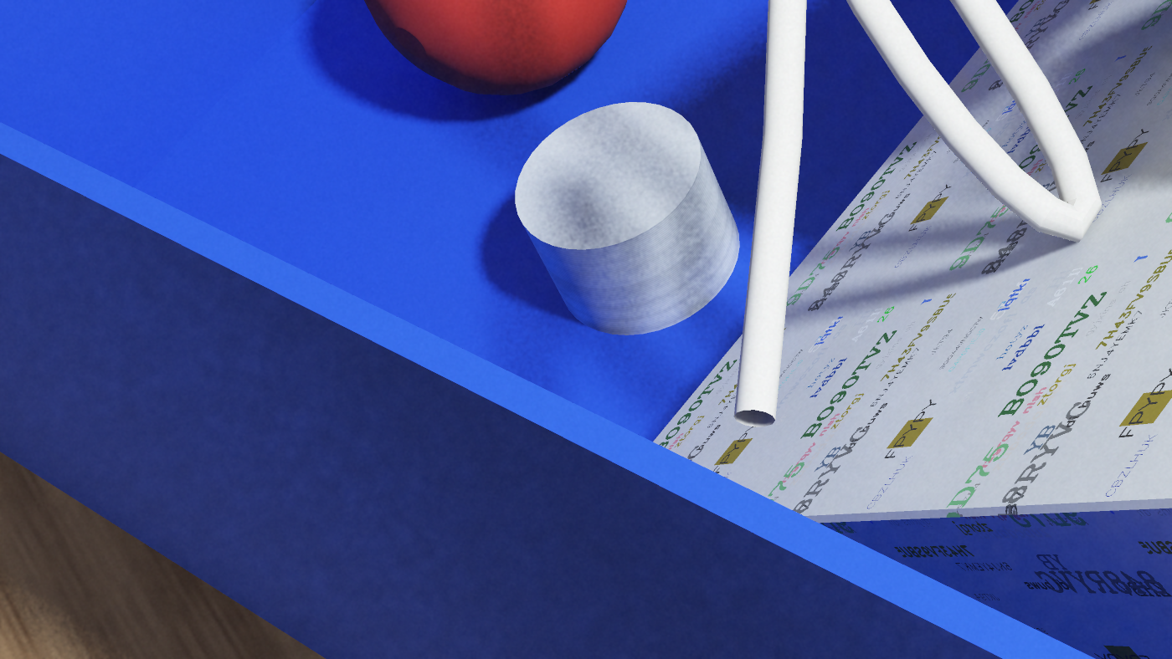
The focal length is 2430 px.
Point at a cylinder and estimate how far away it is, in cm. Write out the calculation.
Position in the image: (628, 217)
Edges: (578, 116), (680, 320)
Apparent size = sqrt((680 - 578)^2 + (320 - 116)^2) = 228 px
Physical size: about 5.0 cm
Distance from the camera = focal length * physical size / apparent size = 2430 * 5.0 / 228 = 53.3 cm
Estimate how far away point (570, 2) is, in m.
0.545
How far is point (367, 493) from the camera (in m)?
0.371
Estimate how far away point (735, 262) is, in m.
0.527
